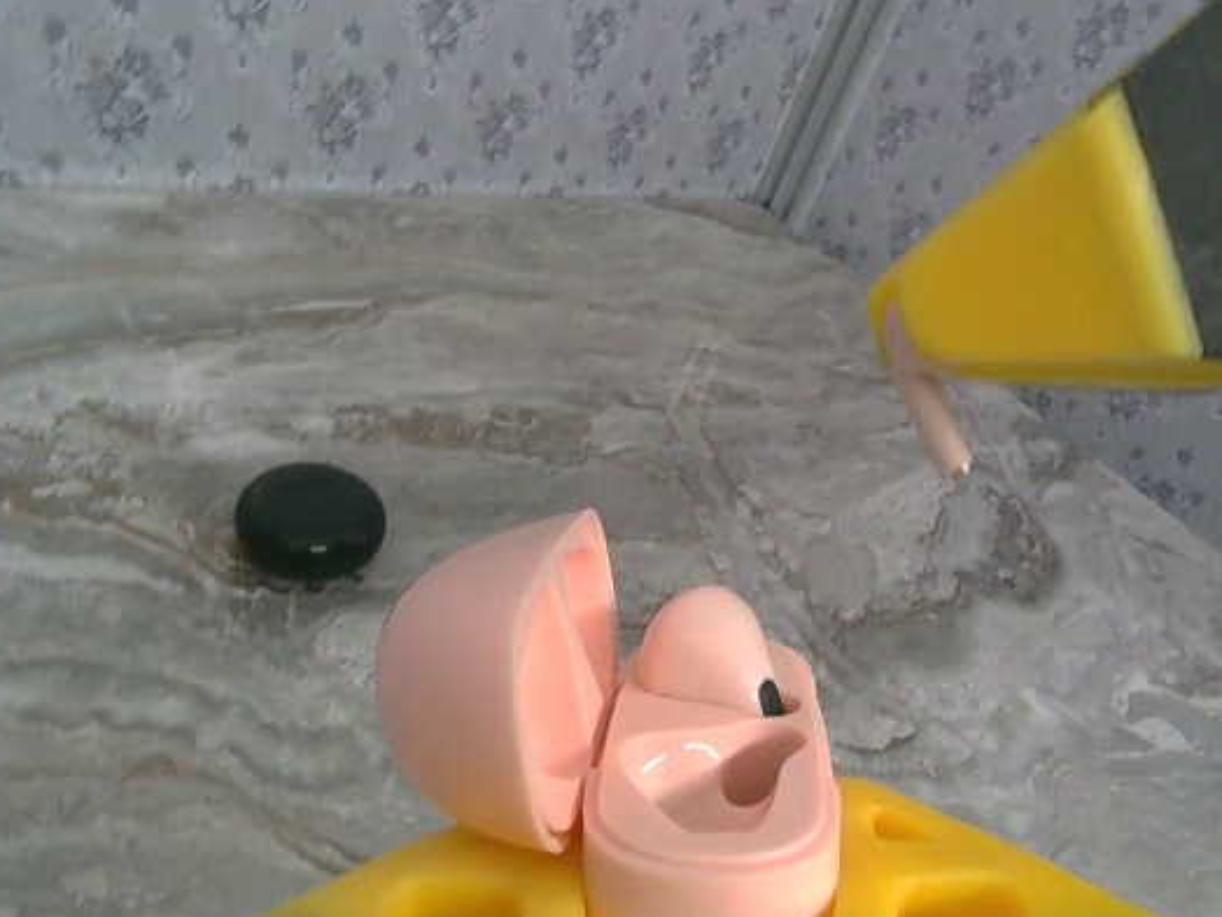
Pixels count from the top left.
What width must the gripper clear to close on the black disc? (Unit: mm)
approximately 49 mm
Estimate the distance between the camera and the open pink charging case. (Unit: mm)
approximately 65 mm
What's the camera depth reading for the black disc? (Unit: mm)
approximately 309 mm
